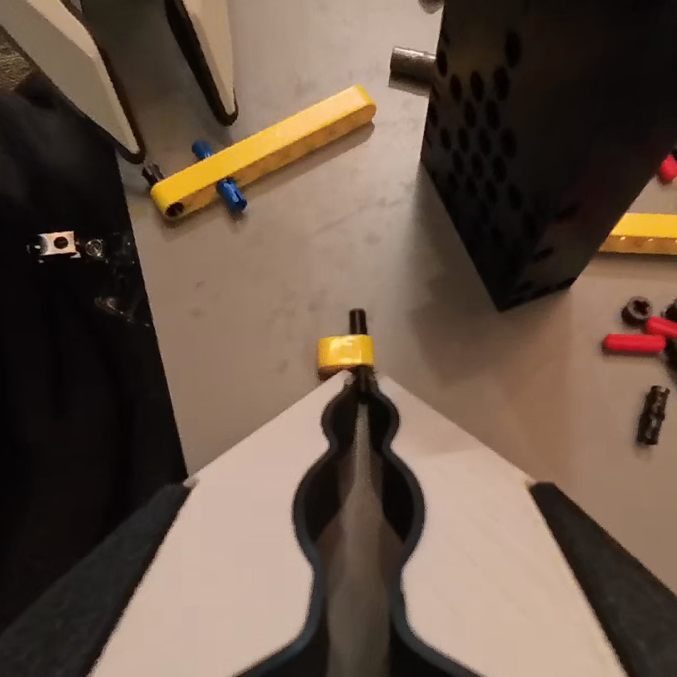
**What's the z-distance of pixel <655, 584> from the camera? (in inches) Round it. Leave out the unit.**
3

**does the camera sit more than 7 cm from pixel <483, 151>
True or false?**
true

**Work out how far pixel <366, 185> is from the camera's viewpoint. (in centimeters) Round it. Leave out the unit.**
18

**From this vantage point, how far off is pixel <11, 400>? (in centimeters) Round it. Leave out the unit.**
21

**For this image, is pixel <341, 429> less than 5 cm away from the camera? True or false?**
false

